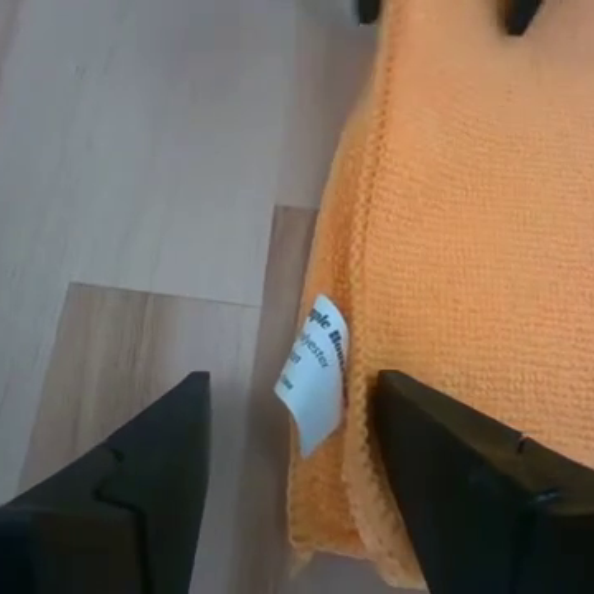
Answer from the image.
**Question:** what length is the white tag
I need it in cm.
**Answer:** 2.9

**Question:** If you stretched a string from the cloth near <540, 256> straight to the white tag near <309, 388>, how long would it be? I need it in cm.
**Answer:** 6.1

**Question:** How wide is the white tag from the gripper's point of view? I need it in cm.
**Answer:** 1.1

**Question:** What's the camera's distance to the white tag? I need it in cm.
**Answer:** 9.6

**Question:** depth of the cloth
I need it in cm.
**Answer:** 11.5

